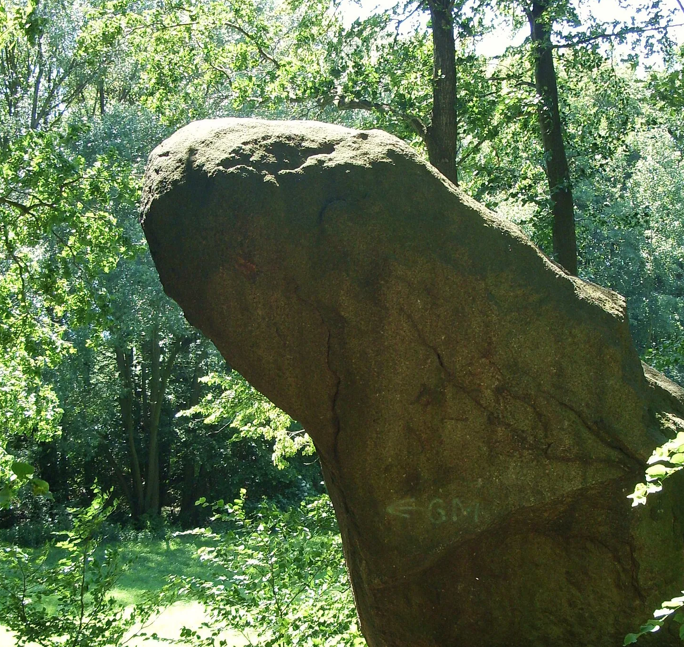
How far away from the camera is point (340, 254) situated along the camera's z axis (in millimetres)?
4794

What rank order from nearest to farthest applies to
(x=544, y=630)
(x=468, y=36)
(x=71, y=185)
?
1. (x=544, y=630)
2. (x=71, y=185)
3. (x=468, y=36)

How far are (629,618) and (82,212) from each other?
725cm

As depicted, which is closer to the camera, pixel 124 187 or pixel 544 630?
pixel 544 630

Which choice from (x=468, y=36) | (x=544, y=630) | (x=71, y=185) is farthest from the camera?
(x=468, y=36)

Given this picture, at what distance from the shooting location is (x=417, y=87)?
11.7 meters

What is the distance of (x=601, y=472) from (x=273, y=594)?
11.3 ft

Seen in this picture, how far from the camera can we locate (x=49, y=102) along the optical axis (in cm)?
2564

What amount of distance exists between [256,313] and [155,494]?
67.4 feet

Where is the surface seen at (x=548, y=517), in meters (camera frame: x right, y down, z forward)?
(1.12, 1.05, 4.72)

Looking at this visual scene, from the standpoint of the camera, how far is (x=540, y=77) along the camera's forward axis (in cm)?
1123

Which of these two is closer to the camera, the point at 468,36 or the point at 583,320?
the point at 583,320

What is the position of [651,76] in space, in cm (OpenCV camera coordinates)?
(346, -276, 996)

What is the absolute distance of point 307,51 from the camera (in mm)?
12229

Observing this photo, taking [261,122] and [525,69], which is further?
[525,69]

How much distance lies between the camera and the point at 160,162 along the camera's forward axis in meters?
5.23

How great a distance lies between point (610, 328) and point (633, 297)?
84.4 ft

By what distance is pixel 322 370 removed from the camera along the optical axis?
4954 millimetres

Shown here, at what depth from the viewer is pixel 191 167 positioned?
5036 millimetres

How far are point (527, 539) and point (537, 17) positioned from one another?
8026 mm

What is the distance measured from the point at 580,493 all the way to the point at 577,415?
42 cm

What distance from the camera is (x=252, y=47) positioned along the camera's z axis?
11902mm

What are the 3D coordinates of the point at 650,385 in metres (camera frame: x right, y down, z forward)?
(1.80, 0.36, 5.11)
